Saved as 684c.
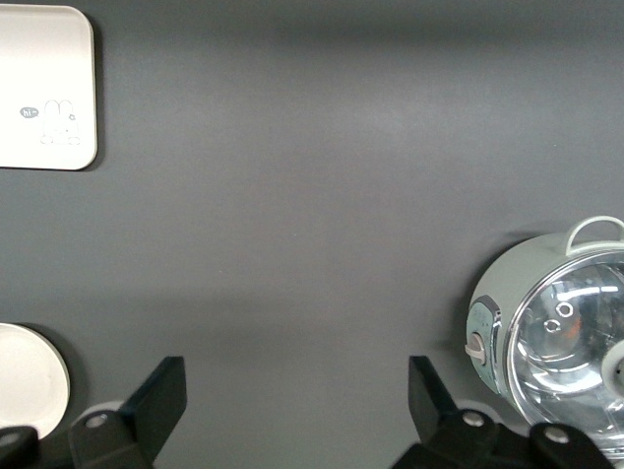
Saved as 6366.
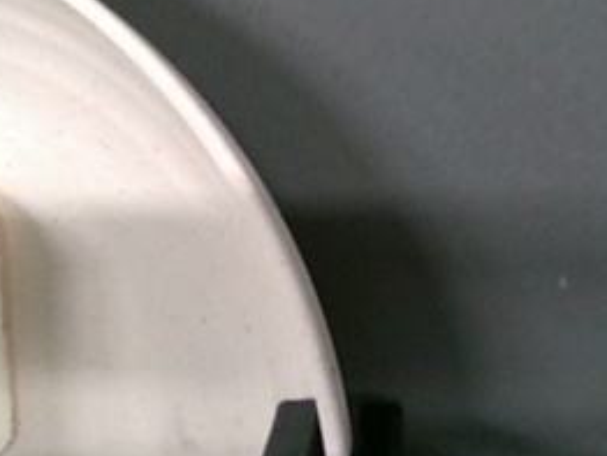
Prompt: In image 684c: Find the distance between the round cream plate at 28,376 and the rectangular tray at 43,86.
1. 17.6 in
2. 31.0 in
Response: 1. 17.6 in

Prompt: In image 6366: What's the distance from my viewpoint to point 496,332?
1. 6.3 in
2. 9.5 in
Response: 1. 6.3 in

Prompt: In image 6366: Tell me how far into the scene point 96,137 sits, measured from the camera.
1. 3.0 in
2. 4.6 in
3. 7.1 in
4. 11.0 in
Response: 3. 7.1 in

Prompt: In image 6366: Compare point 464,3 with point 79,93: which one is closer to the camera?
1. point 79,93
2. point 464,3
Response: 2. point 464,3

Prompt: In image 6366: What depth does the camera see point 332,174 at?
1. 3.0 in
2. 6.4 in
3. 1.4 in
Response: 2. 6.4 in

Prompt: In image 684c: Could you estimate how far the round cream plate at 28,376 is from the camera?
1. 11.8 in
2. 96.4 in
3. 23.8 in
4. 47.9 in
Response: 3. 23.8 in

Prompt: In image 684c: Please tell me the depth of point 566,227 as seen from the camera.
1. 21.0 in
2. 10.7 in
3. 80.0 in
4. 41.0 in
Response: 1. 21.0 in

